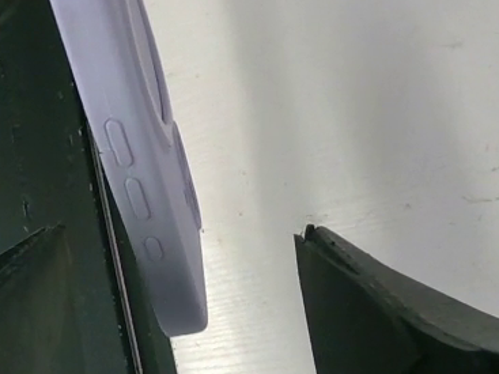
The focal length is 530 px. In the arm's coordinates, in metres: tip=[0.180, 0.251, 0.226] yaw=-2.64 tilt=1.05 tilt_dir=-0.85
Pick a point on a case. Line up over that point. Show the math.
Case: at (125, 105)
Going straight down, the gripper lands at: (183, 239)
Offset right in the image: about 0.001 m
Offset up in the image: about 0.029 m
Image right, in the arm's axes = (cos(yaw), sin(yaw)) = (cos(-2.64), sin(-2.64)) = (-0.877, -0.481)
Image up, in the arm's axes = (-sin(yaw), cos(yaw)) = (0.481, -0.877)
Move = offset right * image right + offset up * image up = 0.001 * (-0.877, -0.481) + 0.029 * (0.481, -0.877) = (0.013, -0.026) m
Goal = tip + move = (0.180, 0.251) + (0.013, -0.026) = (0.193, 0.225) m
Distance to move = sqrt(0.013^2 + (-0.026)^2) = 0.029 m
Lined up already (within 0.02 m)? 0.029 >= 0.02, so no
